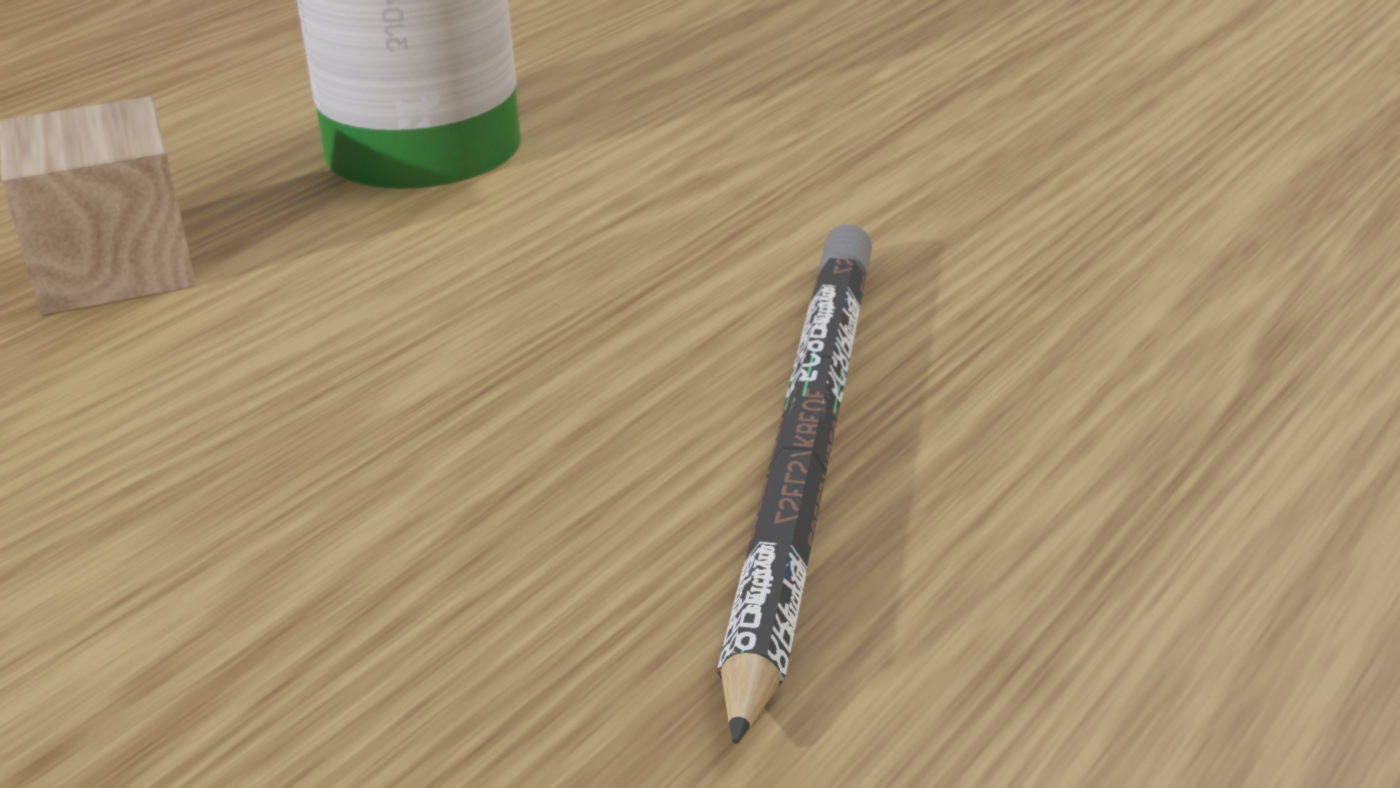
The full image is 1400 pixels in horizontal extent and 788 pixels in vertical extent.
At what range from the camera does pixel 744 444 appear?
0.961 ft

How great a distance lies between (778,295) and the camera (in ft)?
1.11

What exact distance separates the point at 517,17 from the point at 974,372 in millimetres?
225

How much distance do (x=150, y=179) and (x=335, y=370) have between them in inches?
2.28

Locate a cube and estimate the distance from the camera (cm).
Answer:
[94, 205], 33.2 cm

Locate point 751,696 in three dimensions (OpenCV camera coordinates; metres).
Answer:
(0.007, 0.042, 0.229)

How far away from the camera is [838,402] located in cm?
29.3

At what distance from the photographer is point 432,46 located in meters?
0.37

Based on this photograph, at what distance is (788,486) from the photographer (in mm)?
266

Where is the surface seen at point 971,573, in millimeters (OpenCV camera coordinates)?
(43, 28, 261)

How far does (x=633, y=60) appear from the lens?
17.67 inches

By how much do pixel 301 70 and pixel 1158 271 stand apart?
239 mm

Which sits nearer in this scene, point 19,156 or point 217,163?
point 19,156

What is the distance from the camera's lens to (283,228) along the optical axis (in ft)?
1.22

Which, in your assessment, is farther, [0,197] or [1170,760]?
[0,197]

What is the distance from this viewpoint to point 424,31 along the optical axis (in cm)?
36.6

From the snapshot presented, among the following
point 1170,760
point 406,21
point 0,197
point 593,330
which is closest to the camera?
point 1170,760

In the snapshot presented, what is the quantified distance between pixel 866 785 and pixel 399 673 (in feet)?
0.23
